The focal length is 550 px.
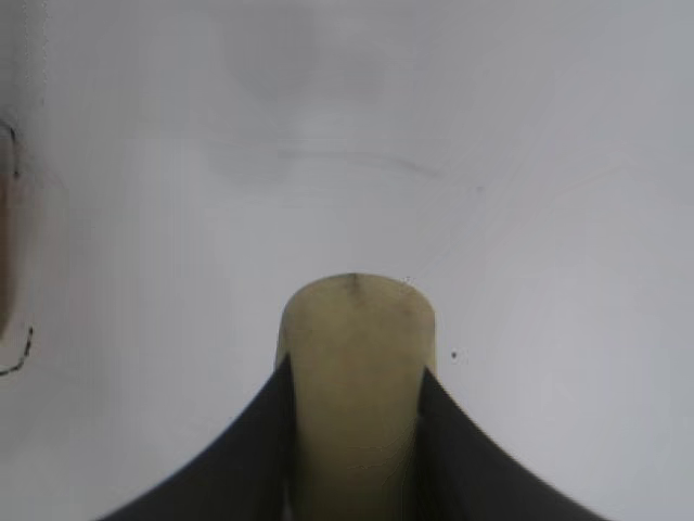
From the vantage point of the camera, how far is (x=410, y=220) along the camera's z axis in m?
0.295

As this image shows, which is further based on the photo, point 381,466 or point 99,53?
point 99,53

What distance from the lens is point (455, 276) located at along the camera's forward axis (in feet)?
0.971

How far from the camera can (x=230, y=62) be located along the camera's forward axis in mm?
293

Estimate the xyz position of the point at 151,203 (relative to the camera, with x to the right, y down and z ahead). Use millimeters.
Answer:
(-108, -24, 302)

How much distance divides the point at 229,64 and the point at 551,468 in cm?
27.5

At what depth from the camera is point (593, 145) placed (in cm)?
28.7

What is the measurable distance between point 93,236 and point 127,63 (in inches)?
3.71

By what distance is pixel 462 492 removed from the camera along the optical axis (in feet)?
0.231

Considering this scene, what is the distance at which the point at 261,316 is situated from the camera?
0.304m

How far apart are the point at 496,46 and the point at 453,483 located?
258 millimetres

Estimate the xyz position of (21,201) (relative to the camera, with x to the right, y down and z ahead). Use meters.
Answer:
(-0.180, -0.026, 0.307)

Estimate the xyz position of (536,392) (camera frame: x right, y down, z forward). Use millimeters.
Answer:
(99, 77, 299)

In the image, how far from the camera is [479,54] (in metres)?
0.286

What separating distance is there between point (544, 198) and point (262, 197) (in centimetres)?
14.8

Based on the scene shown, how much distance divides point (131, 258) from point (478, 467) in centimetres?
26.8

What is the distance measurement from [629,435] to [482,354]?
0.089m

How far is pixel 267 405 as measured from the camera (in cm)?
9.3

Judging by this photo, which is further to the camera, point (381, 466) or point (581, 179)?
point (581, 179)

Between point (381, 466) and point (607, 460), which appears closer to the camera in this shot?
point (381, 466)

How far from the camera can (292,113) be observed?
0.964ft
